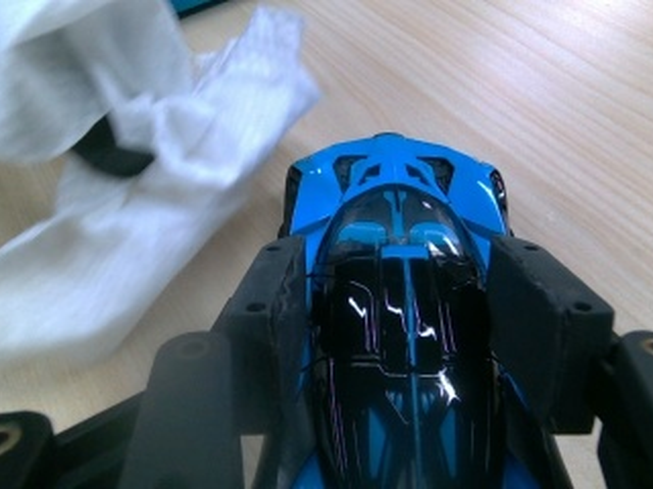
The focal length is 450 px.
### Checking: how far is the point at column 511, row 310 from the point at column 400, row 306, in centimetres?
2.5cm

### Checking: how far is the point at column 623, row 231 from the point at column 376, row 78, in centimetres?
11.9cm

### Checking: how far is the point at column 86, row 127 from the point at column 54, row 39, in centimetres?
2.0cm

### When you look at this picture and think about how far things are from the camera, which would you say is nearer, the point at column 511, row 310 or the point at column 54, row 39?
The point at column 511, row 310

### For this image, determine the depth of the point at column 623, row 231. (in centimetres)
14.6cm

